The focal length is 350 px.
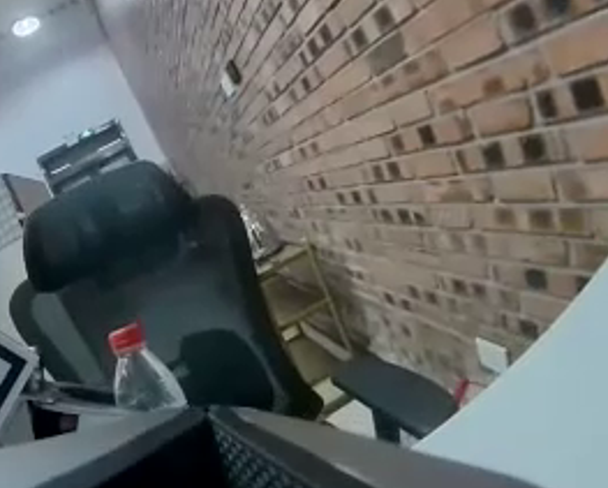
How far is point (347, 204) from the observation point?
1.129 meters

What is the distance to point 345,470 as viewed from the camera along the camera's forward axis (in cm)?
7.1

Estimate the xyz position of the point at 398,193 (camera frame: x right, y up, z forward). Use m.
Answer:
(0.239, 0.124, 0.889)

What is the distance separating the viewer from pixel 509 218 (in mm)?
633

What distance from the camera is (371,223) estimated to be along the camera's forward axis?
3.494ft

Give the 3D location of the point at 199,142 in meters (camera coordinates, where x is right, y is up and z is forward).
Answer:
(-0.743, 0.759, 2.412)

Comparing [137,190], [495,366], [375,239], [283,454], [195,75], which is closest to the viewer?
[283,454]

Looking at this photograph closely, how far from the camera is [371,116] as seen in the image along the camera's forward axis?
0.825 metres

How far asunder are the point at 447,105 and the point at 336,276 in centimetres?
95.6

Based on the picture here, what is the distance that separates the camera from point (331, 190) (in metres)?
1.181

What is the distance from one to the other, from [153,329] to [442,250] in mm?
677

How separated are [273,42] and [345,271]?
2.831 ft

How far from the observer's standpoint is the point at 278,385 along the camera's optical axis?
0.730m

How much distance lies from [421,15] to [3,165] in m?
4.518

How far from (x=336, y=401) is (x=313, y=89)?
3.867 feet

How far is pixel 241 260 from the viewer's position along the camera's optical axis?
2.345 feet

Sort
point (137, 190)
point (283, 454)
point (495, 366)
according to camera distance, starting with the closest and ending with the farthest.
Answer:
point (283, 454) < point (137, 190) < point (495, 366)

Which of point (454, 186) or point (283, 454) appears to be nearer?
point (283, 454)

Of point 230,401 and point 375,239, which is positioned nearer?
point 230,401

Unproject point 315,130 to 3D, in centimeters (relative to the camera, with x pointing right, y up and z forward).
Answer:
(4.5, 34.8, 106.3)

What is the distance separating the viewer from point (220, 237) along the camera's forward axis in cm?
69.5

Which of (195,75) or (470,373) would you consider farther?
(195,75)

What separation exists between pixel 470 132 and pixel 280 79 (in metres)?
0.672
